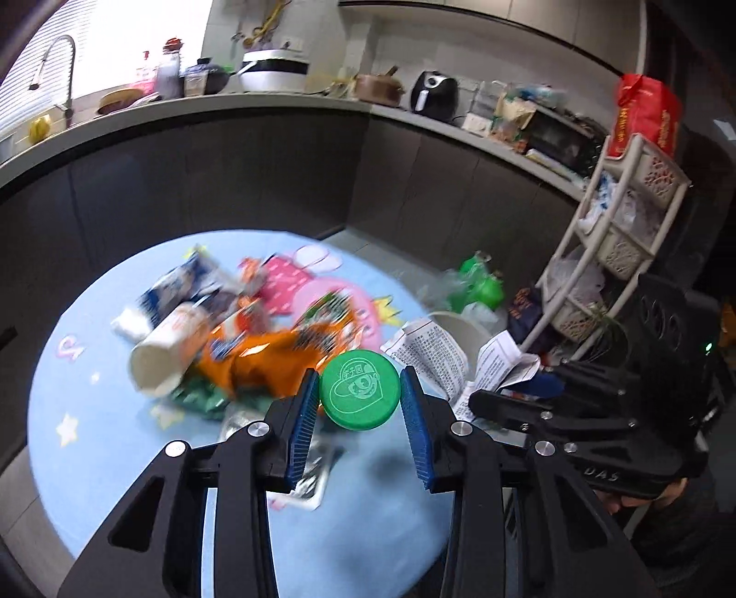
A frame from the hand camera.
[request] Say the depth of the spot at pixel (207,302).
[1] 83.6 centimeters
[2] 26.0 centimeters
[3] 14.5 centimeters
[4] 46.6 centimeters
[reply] [2] 26.0 centimeters
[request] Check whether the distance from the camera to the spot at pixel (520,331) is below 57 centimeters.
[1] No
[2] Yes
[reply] [1] No
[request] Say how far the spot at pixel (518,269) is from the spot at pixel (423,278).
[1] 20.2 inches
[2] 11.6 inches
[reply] [1] 20.2 inches
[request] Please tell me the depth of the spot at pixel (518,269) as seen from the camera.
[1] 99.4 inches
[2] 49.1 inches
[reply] [2] 49.1 inches
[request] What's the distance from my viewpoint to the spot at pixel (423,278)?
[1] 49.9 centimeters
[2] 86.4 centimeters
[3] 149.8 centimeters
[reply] [3] 149.8 centimeters
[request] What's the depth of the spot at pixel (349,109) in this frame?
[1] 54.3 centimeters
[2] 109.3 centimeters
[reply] [2] 109.3 centimeters
